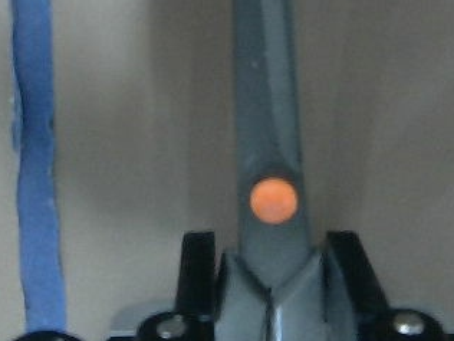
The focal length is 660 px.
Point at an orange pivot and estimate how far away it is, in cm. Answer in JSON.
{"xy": [273, 199], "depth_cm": 14.4}
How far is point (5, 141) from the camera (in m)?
0.151
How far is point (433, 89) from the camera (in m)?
0.148
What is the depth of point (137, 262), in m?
0.164
